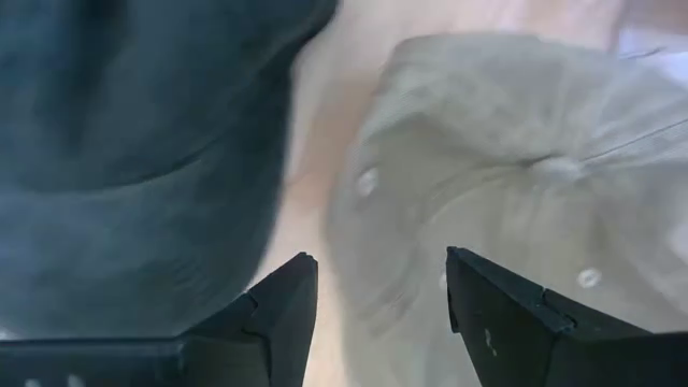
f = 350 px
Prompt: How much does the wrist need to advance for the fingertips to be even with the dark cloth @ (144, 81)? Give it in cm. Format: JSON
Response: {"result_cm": 6.6}

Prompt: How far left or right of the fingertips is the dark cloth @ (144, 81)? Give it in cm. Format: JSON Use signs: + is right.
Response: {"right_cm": -10.1}

